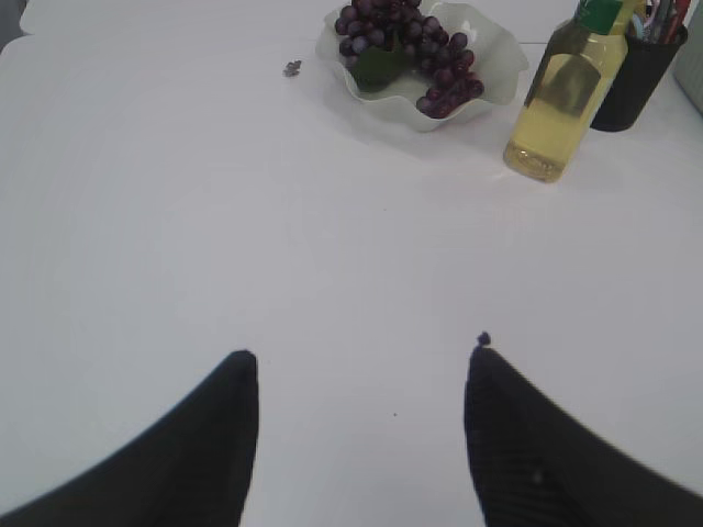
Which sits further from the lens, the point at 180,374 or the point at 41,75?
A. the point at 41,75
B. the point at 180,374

A. the point at 41,75

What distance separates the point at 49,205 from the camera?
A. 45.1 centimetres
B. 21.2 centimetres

A. 45.1 centimetres

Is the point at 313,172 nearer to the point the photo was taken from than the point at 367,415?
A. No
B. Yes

A. No

